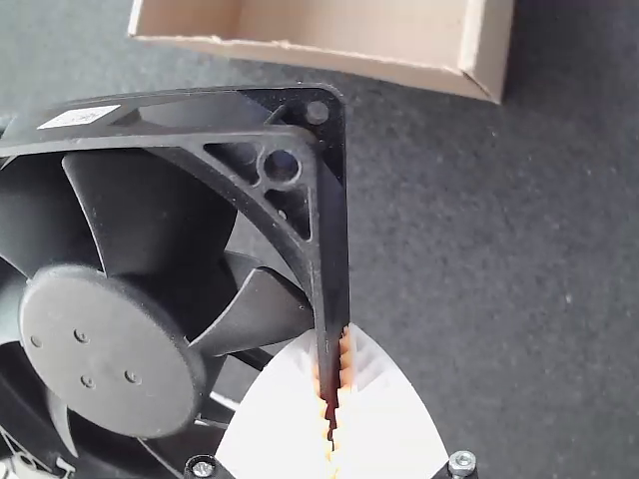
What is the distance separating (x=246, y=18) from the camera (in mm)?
312

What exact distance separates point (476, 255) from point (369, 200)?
6.6 centimetres

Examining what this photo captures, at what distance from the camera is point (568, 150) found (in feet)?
0.829

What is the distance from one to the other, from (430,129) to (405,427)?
206 millimetres

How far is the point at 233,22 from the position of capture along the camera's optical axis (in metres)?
0.306

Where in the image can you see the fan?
(169, 289)

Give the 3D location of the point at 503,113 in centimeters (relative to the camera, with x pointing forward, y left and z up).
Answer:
(26.5, -9.1, 7.2)

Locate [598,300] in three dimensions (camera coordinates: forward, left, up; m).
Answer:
(0.257, -0.143, -0.026)

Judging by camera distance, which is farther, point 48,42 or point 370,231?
point 48,42

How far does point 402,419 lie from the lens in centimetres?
10.9

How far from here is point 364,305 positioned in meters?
0.314

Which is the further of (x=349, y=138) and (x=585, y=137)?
(x=349, y=138)

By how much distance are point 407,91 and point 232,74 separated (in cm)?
11.5

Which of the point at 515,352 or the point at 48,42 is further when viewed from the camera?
the point at 48,42

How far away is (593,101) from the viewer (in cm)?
24.2

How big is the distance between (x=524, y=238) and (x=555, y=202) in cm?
2.6

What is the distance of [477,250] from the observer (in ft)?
0.924

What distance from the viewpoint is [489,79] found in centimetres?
22.1
